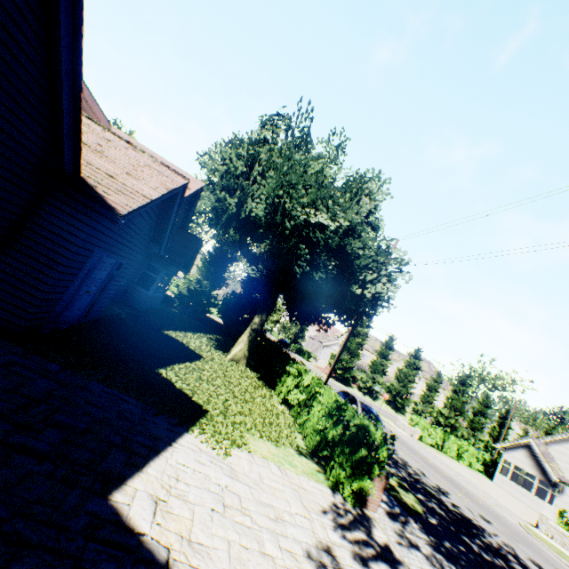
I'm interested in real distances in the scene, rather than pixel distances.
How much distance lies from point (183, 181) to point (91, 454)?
23.3ft

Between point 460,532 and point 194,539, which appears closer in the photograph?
point 194,539

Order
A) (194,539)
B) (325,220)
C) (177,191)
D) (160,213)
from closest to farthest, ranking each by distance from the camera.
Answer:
(194,539) → (177,191) → (160,213) → (325,220)

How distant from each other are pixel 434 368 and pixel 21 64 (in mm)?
71208

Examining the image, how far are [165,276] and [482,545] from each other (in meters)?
17.6

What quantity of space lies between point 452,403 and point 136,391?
57.0 meters

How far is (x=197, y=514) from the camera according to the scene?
12.8 feet

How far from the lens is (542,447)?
24.8 metres

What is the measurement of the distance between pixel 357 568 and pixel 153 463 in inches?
146

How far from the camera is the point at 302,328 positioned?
59.3 metres

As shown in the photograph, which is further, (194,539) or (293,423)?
(293,423)

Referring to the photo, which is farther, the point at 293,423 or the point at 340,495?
the point at 293,423

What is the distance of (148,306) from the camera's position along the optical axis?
16.8 meters

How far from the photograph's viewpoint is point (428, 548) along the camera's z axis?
6.45m

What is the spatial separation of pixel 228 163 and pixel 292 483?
11839mm

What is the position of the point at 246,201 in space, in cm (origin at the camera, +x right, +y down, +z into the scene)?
(-175, -385, 1316)

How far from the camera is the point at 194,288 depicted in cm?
2220

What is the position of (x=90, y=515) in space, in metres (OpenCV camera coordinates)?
(-2.10, 2.50, 3.08)

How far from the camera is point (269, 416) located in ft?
31.6

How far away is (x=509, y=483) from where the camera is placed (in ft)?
83.3

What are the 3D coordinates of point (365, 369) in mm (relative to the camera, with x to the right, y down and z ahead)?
(18514, 19324, 64750)

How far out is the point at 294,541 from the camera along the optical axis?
441 centimetres

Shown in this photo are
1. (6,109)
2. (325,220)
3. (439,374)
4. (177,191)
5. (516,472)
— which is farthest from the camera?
(439,374)
